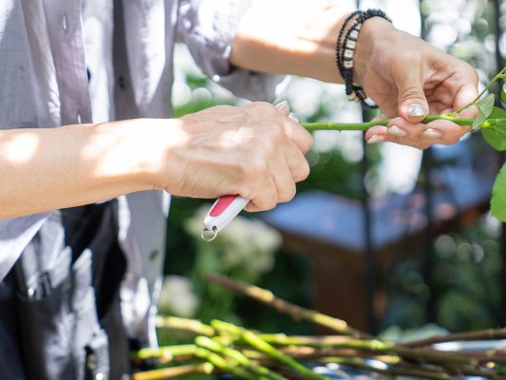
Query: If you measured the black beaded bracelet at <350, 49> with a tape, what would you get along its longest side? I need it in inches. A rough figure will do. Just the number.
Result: 3
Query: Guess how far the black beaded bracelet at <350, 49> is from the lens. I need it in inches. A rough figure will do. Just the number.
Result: 46
